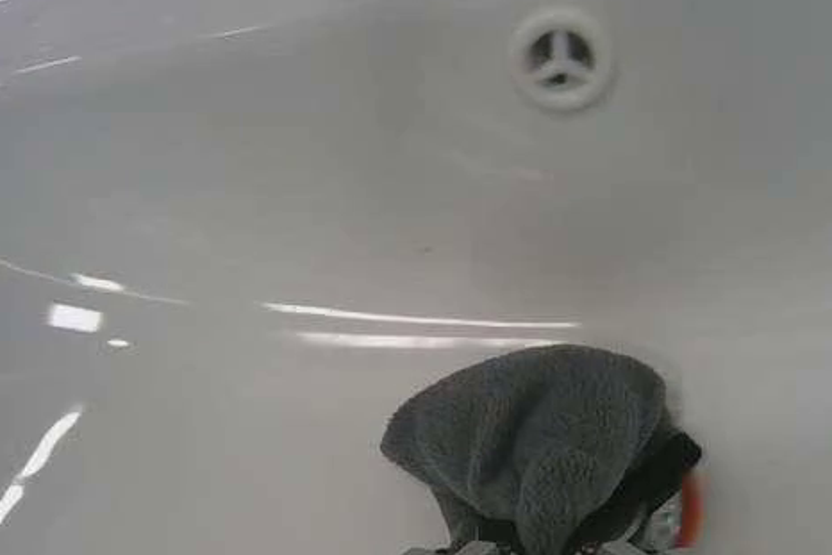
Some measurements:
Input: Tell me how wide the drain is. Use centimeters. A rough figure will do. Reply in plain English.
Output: About 3 cm across.
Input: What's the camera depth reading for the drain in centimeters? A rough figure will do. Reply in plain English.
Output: Maybe 21 cm.
